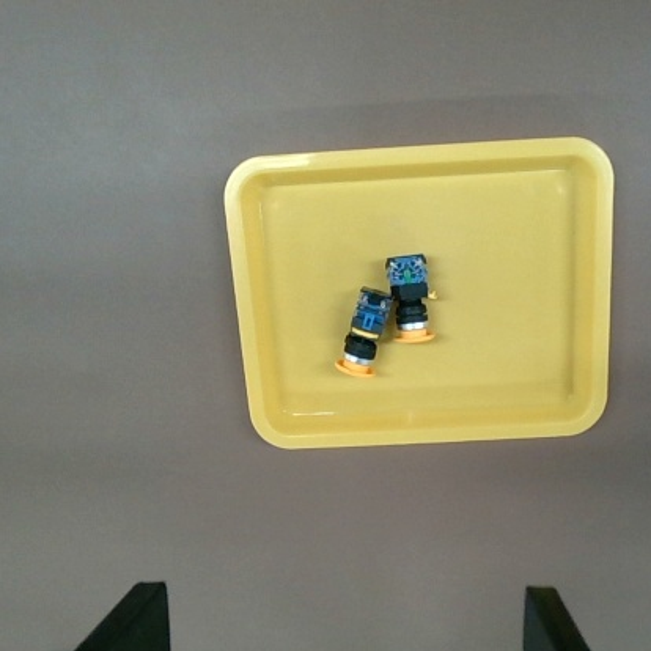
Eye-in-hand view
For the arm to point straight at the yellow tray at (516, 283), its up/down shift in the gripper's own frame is 10.2 centimetres up.
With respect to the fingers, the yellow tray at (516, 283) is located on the right.
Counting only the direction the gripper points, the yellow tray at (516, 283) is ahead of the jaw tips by 41.5 centimetres.
